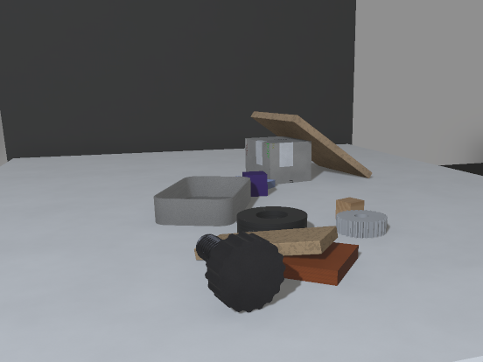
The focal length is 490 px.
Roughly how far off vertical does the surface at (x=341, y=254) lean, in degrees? 90 degrees.
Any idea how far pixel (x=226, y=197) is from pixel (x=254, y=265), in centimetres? 33.7 centimetres.
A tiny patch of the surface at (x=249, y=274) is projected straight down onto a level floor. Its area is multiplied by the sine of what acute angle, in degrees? 0 degrees.
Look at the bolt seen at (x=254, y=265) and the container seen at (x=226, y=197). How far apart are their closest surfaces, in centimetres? 13.5 centimetres.
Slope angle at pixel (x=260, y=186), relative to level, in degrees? 90 degrees.
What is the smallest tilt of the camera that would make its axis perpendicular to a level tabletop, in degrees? 80 degrees.
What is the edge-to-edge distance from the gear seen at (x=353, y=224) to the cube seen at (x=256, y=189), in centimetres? 16.7 centimetres.
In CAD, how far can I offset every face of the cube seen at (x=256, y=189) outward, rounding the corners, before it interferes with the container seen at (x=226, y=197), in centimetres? 0.6 centimetres.
